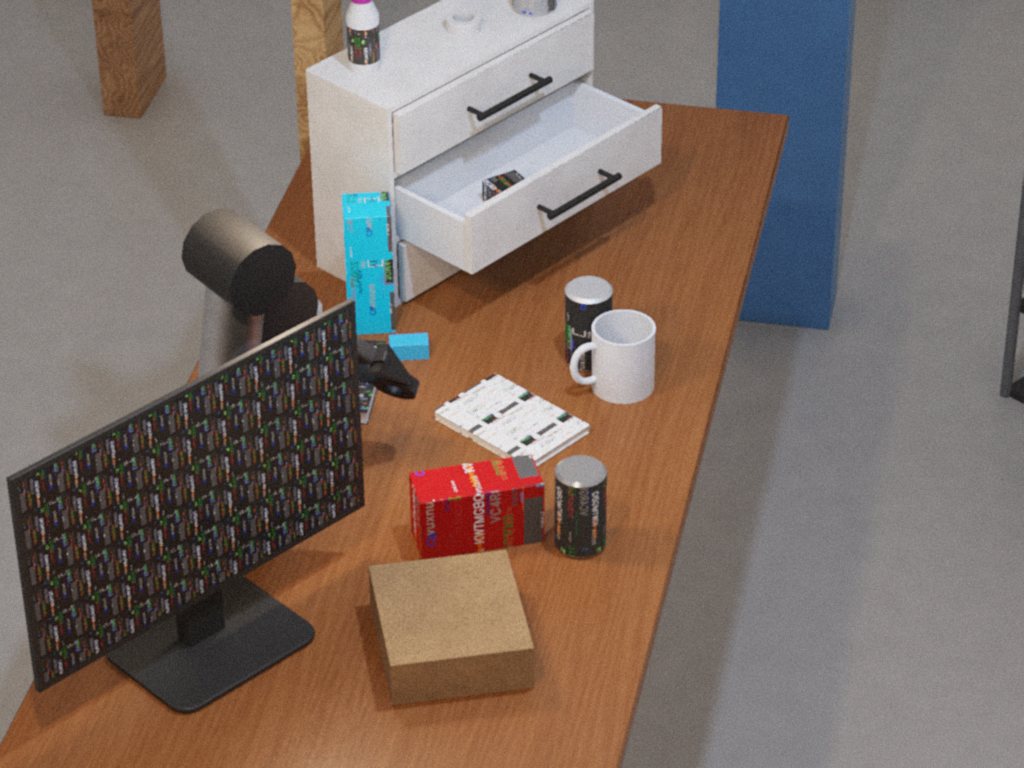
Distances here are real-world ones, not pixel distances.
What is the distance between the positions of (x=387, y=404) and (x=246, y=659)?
1.854 ft

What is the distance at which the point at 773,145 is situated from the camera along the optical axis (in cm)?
459.3

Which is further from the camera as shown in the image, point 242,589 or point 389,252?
point 389,252

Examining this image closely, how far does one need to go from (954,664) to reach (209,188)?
208.5 cm

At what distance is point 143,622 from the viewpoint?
3514 millimetres

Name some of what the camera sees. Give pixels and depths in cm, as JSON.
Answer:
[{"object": "can", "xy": [580, 506], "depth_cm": 370.8}]

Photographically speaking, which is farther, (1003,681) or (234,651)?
(1003,681)

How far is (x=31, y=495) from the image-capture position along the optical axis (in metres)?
3.287

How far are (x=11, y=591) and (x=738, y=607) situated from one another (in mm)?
1275

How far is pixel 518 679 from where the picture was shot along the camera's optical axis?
3.548 metres

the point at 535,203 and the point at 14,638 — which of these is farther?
the point at 14,638

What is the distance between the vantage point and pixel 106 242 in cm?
607.2

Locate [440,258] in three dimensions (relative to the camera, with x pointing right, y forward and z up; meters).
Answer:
(-0.104, 4.248, 0.182)

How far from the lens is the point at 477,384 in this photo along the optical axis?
4.054 metres

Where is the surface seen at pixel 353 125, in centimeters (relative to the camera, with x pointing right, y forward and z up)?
(-22.2, 411.1, 36.2)

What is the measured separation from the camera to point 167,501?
3.452 meters

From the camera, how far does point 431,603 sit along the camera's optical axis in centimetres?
359.3

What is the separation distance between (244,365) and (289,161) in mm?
2922
